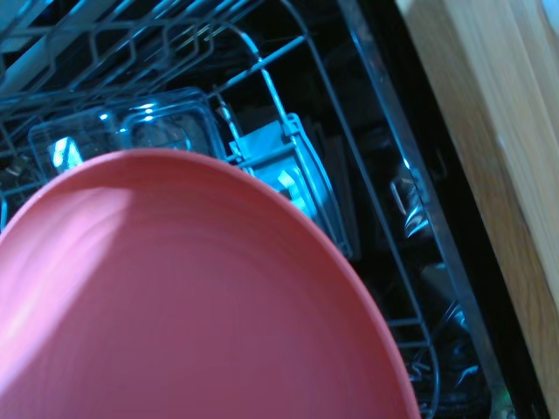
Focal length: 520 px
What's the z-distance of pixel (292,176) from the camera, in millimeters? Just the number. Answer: 448
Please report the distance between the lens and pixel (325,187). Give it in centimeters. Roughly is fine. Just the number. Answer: 44
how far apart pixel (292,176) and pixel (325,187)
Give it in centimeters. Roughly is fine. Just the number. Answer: 3
